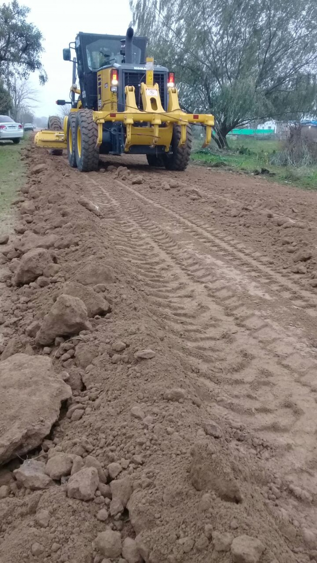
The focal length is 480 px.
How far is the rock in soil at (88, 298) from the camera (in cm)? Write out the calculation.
Edges: (66, 282), (104, 315)
Real span ~ 38.9 cm
Span in pixels = sqrt((104 - 66)**2 + (315 - 282)**2) = 50 px
Depth = focal length * real span / span in pixels = 480 * 38.9 / 50 = 373.4 cm
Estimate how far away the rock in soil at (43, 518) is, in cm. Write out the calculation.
Edges: (42, 509), (42, 527)
Real span ~ 7.3 cm
Span in pixels = 527 - 509 = 18 px
Depth = focal length * real span / span in pixels = 480 * 7.3 / 18 = 194.7 cm
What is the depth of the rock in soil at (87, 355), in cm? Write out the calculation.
Edges: (84, 343), (84, 368)
Real span ~ 16.8 cm
Span in pixels = 368 - 343 = 25 px
Depth = focal length * real span / span in pixels = 480 * 16.8 / 25 = 322.6 cm
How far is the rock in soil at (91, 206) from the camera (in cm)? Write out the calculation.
Edges: (79, 199), (101, 214)
Real span ~ 40.5 cm
Span in pixels = sqrt((101 - 79)**2 + (214 - 199)**2) = 27 px
Depth = focal length * real span / span in pixels = 480 * 40.5 / 27 = 720.0 cm
